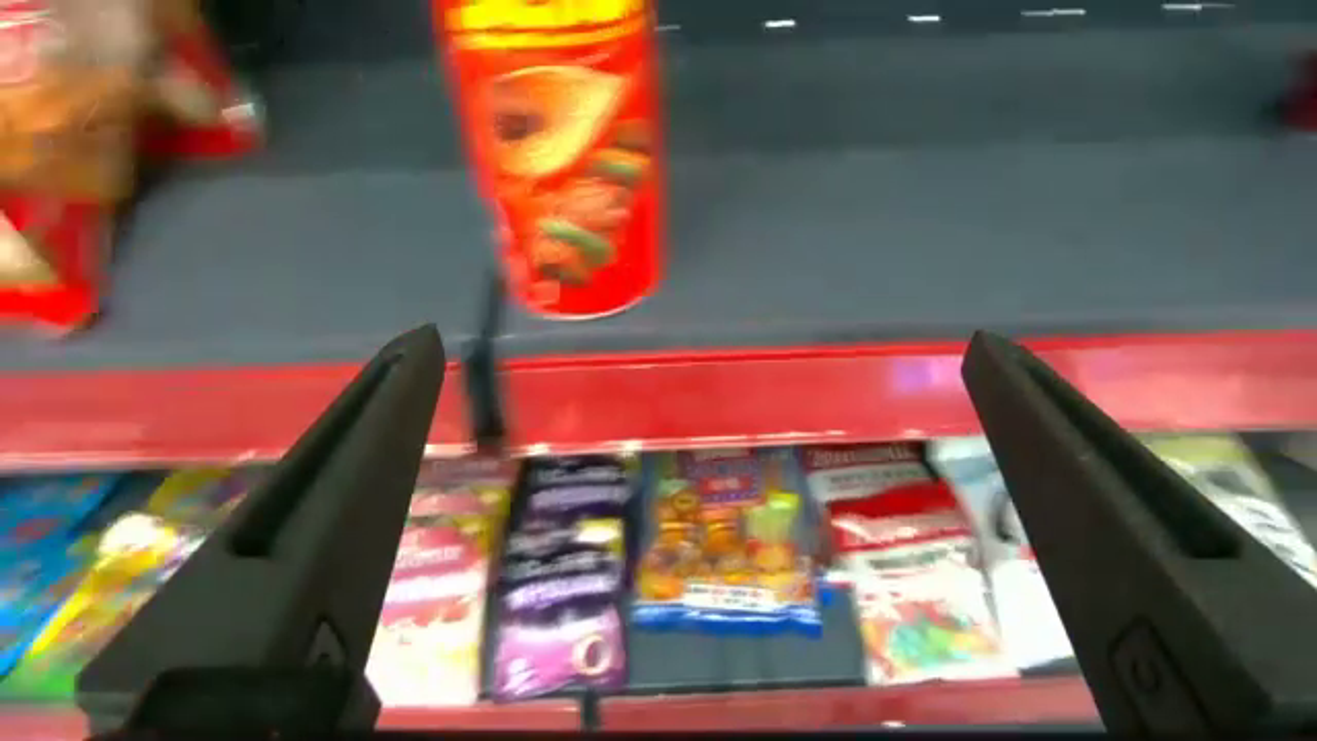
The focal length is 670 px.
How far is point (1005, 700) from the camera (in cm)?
55.7
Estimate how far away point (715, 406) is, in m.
0.252
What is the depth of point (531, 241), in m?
0.236
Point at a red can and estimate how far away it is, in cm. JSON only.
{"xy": [550, 58], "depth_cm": 19.2}
